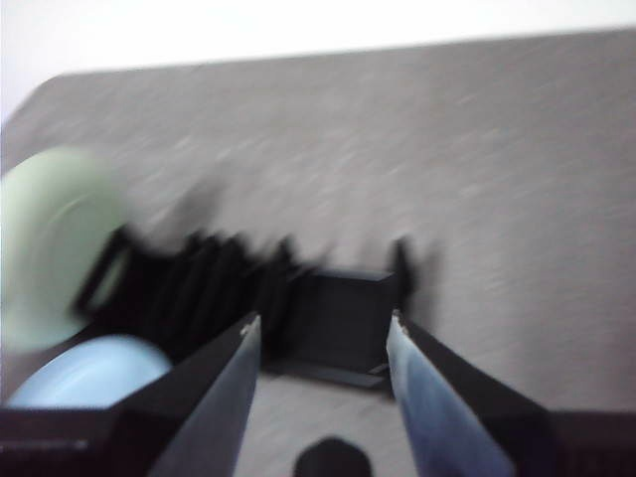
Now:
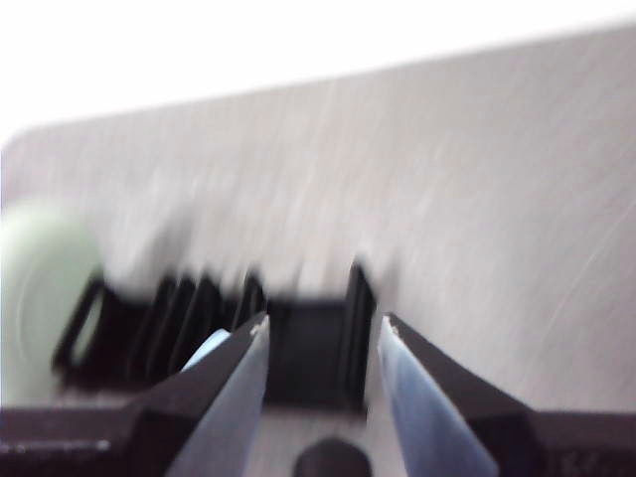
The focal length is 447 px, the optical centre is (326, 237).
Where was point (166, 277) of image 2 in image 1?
[193, 236]
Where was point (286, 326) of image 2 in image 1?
[316, 299]
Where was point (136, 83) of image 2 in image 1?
[174, 40]
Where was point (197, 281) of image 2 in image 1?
[229, 243]
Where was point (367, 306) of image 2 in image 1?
[405, 286]
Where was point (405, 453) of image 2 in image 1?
on the gripper
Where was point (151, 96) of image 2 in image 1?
[187, 55]
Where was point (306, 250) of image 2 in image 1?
[341, 225]
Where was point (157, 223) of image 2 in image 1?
[186, 183]
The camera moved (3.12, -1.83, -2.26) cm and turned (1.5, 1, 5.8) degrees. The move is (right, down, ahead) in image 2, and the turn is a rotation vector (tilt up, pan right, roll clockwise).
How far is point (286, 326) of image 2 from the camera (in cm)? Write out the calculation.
Same point in image 1: (316, 299)
Lens distortion: small
Without the rotation = (316, 299) rotated by (-1.5, -1, -5.8) degrees = (315, 312)
Shift in x = 315 − 286 = 29 px
Pixels from centre = 315 − 326 = -11 px
Depth = (focal length × move right − pixels from centre × move ahead) / shift = (447 × 3.12 − (-11) × (-2.26)) / 29 = (1394.64 − 24.86) / 29 = 1369.78 / 29 = 47.2 cm
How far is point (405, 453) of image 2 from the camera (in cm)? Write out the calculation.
Same point in image 1: it moves with the camera, so can't triangulate
Estimated depth ≈ 10.7 cm
